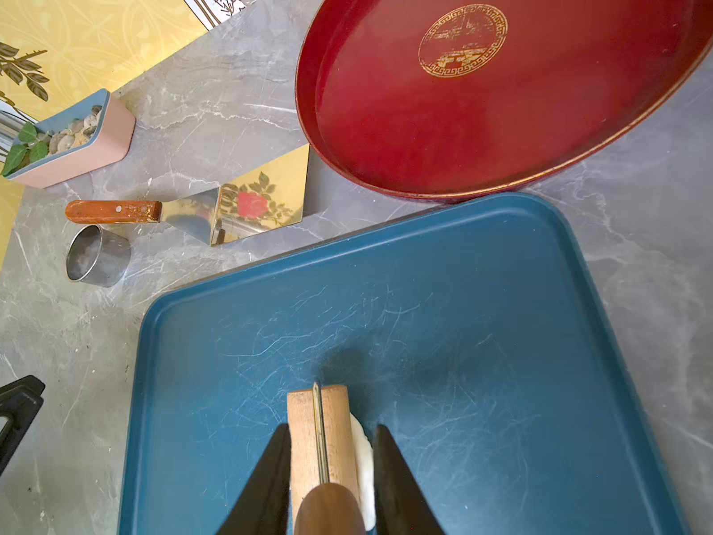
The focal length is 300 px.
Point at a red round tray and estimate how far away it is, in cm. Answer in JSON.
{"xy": [452, 99], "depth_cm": 24.6}
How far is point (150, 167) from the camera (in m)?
0.41
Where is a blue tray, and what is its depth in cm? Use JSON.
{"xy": [444, 310], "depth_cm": 20.5}
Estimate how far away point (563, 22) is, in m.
0.23
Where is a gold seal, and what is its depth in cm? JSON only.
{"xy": [465, 38], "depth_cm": 25.8}
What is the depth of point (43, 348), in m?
0.39
